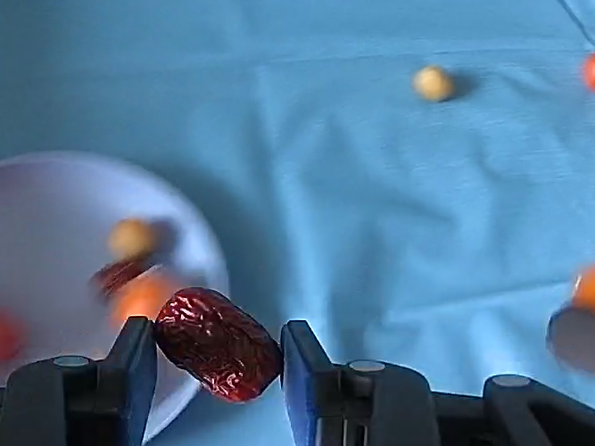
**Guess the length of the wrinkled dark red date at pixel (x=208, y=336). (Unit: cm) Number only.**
2.9

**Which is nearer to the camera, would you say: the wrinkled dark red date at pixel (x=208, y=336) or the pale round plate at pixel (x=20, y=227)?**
wrinkled dark red date

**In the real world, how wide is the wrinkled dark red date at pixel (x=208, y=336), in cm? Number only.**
1.8

